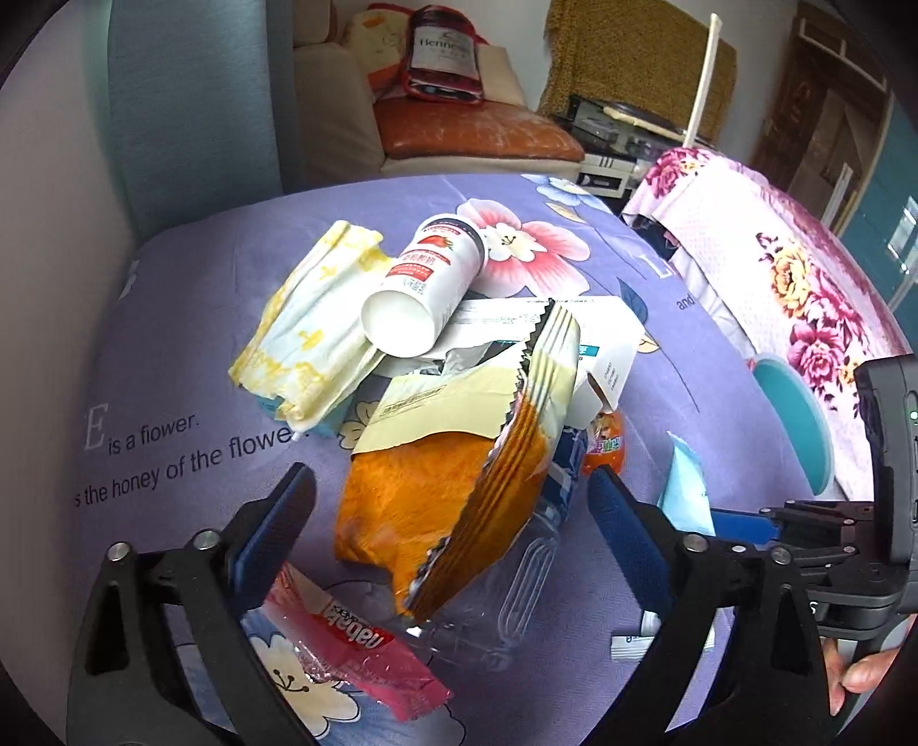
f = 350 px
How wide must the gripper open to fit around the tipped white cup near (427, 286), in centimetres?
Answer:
about 4.2 centimetres
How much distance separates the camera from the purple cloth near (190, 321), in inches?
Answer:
about 9.0 inches
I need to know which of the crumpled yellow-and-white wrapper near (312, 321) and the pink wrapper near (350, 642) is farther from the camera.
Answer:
the crumpled yellow-and-white wrapper
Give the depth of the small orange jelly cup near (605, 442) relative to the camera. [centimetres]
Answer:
about 18.8 centimetres
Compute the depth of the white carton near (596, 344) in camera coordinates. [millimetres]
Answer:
about 143 millimetres
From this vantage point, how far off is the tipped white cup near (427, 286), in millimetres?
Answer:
about 175 millimetres
